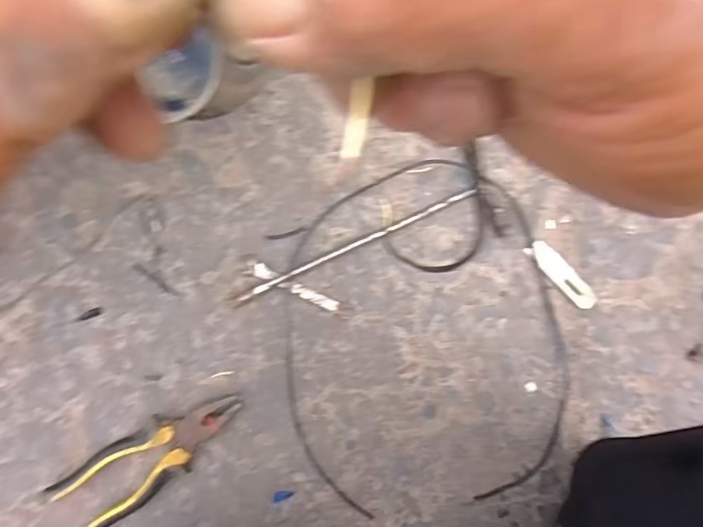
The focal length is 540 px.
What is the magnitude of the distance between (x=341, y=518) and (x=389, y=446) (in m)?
0.079

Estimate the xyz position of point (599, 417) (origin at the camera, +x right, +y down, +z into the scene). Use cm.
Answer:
(24.3, 15.1, 52.6)

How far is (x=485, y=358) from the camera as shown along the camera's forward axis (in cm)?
52.5

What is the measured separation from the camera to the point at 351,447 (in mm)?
513

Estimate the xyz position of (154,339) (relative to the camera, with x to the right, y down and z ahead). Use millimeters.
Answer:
(-189, 73, 513)

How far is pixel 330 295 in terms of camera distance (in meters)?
0.519

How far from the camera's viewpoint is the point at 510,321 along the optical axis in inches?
20.78

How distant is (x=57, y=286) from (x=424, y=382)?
36.5 cm

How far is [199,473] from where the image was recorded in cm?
50.3

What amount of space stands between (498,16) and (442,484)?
50.6cm

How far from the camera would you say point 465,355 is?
524 millimetres

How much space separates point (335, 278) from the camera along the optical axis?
0.520 meters

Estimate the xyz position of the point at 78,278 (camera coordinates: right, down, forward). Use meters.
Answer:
(-0.263, 0.014, 0.516)

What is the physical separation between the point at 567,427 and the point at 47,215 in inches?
21.51

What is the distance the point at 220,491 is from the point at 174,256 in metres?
0.226

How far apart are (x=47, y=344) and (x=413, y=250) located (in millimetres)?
359

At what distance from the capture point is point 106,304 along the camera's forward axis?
1.690ft

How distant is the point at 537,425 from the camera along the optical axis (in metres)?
0.522
